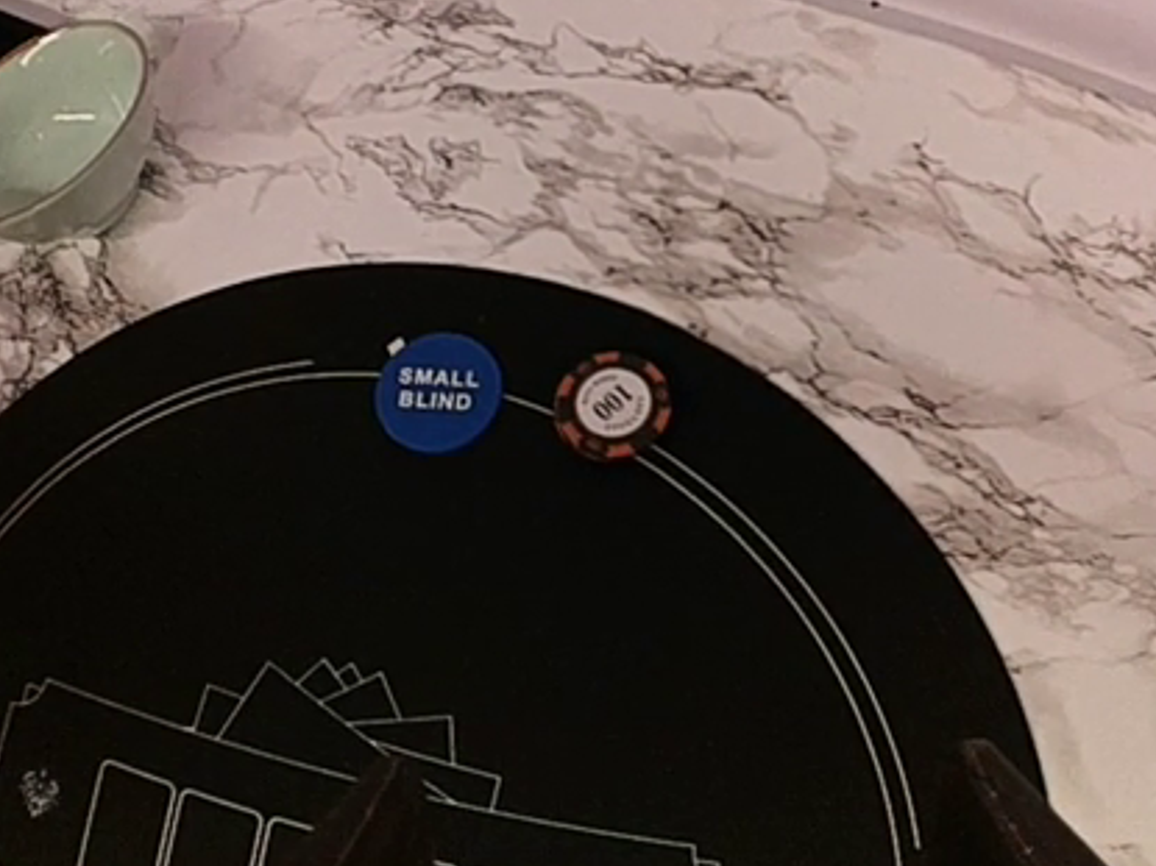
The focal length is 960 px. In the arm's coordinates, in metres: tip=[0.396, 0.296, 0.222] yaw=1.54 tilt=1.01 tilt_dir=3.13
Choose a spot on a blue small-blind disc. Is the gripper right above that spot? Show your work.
Blue small-blind disc: pixel (438, 394)
Going straight down, the gripper lands at: (698, 834)
Offset right in the picture ≈ -0.094 m
Offset up in the picture ≈ 0.154 m
Picture right, in the arm's axes = (cos(yaw), sin(yaw)) = (cos(1.54), sin(1.54)) = (0.031, 1.000)
Picture up, in the arm's axes = (-sin(yaw), cos(yaw)) = (-1.000, 0.031)
Move = offset right × picture right + offset up × picture up = -0.094 × (0.031, 1.000) + 0.154 × (-1.000, 0.031) = (-0.157, -0.089) m
Target = tip + move = (0.396, 0.296) + (-0.157, -0.089) = (0.239, 0.207) m
Length of the move = √((-0.157)² + (-0.089)²) = 0.180 m
Lined up (within 0.02 m)? 0.180 ≥ 0.02, so no
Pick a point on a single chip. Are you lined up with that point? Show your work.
Single chip: pixel (614, 405)
Going straight down, the gripper lands at: (698, 834)
Offset right in the picture ≈ -0.027 m
Offset up in the picture ≈ 0.144 m
Picture right, in the arm's axes = (cos(yaw), sin(yaw)) = (cos(1.54), sin(1.54)) = (0.031, 1.000)
Picture up, in the arm's axes = (-sin(yaw), cos(yaw)) = (-1.000, 0.031)
Move = offset right × picture right + offset up × picture up = -0.027 × (0.031, 1.000) + 0.144 × (-1.000, 0.031) = (-0.145, -0.023) m
Target = tip + move = (0.396, 0.296) + (-0.145, -0.023) = (0.251, 0.273) m
Length of the move = √((-0.145)² + (-0.023)²) = 0.147 m
Lined up (within 0.02 m)? 0.147 ≥ 0.02, so no
